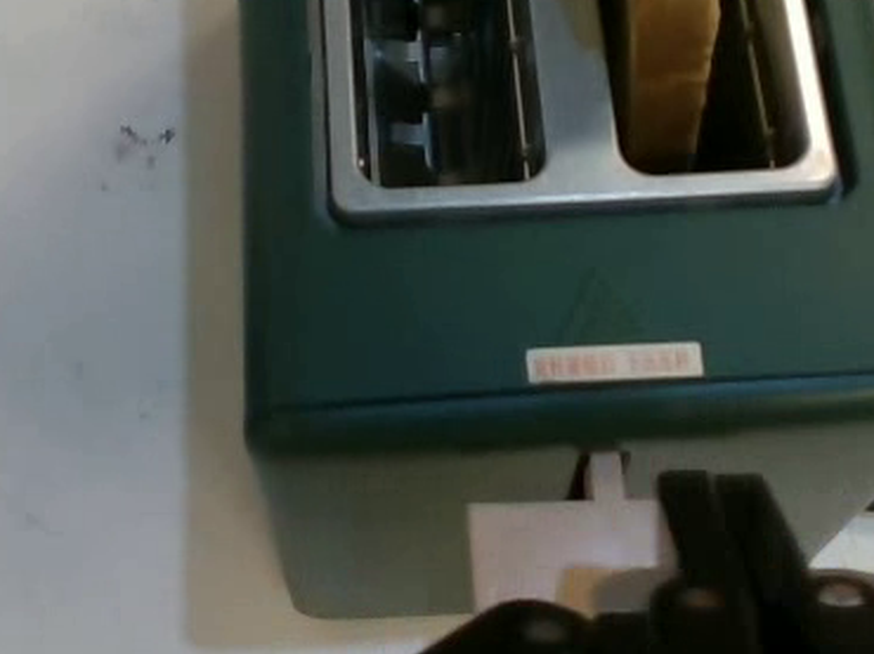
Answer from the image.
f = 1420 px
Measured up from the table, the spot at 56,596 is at 0.0 inches.
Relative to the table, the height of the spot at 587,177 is 6.3 inches.
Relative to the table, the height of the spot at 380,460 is 5.8 inches.
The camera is 15.3 inches above the table.
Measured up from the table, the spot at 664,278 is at 6.3 inches.
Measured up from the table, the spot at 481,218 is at 6.3 inches.
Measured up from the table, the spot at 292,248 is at 6.2 inches.
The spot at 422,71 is 2.9 inches above the table.
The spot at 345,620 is 0.0 inches above the table.
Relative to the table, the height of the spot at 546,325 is 6.3 inches.
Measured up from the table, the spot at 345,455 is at 5.9 inches.
